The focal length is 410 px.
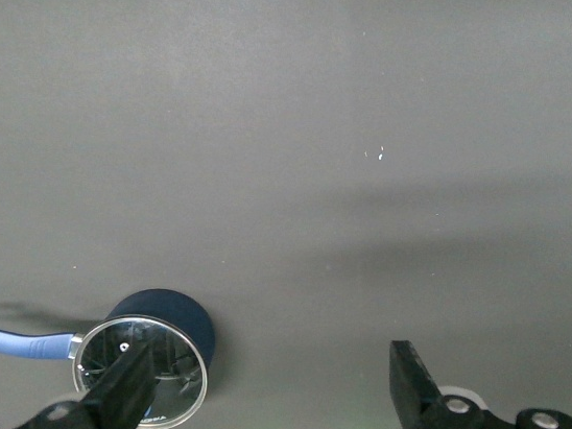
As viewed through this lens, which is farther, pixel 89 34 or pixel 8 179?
pixel 8 179

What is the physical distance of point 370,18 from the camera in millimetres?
471

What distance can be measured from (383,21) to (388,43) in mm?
25

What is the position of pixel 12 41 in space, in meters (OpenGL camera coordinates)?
(-0.331, 0.210, -0.496)

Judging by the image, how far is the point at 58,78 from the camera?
1.660 feet

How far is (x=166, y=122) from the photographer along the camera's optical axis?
0.52 meters

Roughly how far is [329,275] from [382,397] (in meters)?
0.22

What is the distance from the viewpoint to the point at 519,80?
48.3 centimetres

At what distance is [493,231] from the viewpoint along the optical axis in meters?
0.54

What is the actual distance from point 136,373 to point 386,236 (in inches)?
17.75

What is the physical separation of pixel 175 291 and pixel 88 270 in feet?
0.41

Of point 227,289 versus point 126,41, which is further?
point 227,289

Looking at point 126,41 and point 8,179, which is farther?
point 8,179

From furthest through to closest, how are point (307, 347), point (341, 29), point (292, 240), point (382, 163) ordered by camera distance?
point (307, 347), point (292, 240), point (382, 163), point (341, 29)

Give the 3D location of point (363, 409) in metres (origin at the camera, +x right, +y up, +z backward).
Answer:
(0.122, -0.306, -0.627)

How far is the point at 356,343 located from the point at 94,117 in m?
0.47

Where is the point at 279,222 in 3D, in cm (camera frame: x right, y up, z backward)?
(-0.9, -1.1, -54.7)

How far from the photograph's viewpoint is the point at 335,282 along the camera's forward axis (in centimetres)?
56.8

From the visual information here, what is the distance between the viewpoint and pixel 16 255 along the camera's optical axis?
0.57m

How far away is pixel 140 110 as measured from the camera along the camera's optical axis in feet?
1.68

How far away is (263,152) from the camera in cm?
52.1

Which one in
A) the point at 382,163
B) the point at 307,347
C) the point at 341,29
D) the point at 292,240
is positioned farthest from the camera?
the point at 307,347

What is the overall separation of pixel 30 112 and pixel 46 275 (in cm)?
22.5
